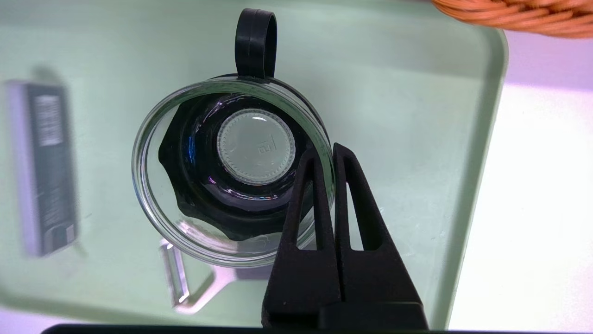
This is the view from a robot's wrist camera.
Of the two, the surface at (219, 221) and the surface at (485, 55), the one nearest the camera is the surface at (219, 221).
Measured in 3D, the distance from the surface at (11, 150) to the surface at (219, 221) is 8.4 inches.
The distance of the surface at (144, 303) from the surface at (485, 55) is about 12.6 inches.
